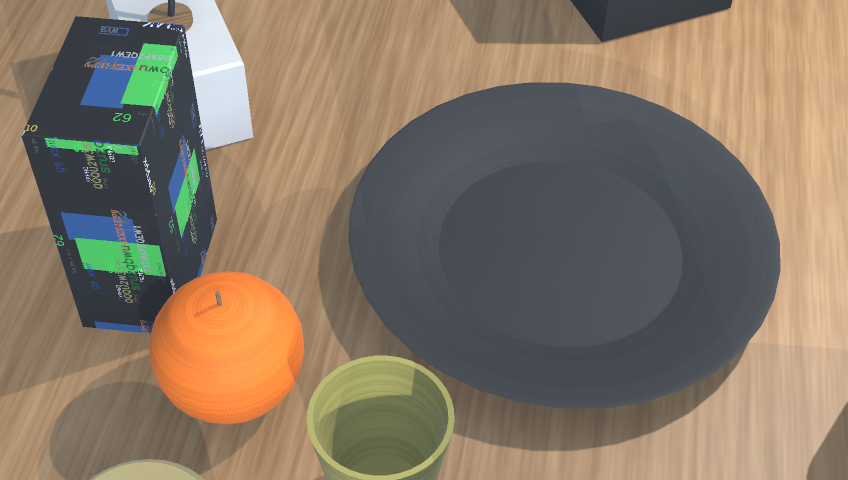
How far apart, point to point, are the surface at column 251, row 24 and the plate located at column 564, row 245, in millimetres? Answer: around 304 millimetres
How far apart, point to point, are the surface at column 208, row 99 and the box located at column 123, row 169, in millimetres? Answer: around 183 millimetres
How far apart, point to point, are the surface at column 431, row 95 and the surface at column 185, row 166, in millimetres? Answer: around 228 millimetres
